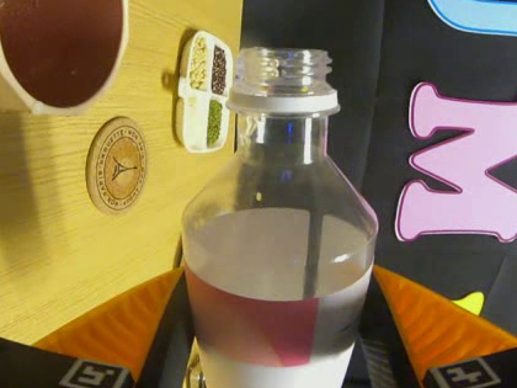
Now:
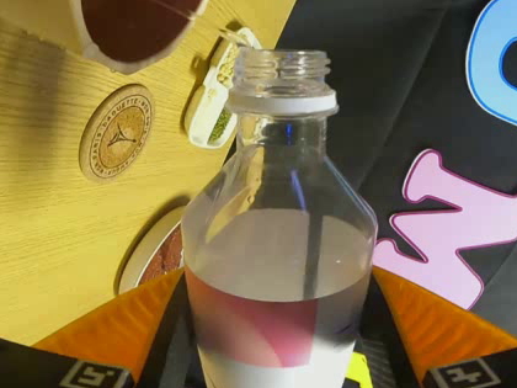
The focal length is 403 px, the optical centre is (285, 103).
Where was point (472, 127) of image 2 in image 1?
[453, 48]
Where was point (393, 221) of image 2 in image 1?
[413, 163]
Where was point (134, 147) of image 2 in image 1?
[138, 173]
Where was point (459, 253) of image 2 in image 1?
[489, 173]
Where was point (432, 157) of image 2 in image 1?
[426, 89]
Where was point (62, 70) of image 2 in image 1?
[44, 128]
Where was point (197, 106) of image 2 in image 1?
[183, 117]
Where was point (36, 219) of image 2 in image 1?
[79, 263]
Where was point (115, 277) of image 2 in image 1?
hidden
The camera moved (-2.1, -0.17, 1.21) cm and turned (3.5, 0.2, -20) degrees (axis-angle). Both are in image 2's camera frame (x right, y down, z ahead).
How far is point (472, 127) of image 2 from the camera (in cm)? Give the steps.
Same point in image 1: (453, 48)
Lens distortion: too large to triangulate
Depth by eye ≈ 66.2 cm
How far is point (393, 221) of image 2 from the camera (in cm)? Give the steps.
Same point in image 1: (413, 163)
Lens distortion: too large to triangulate
Depth by eye ≈ 68.0 cm
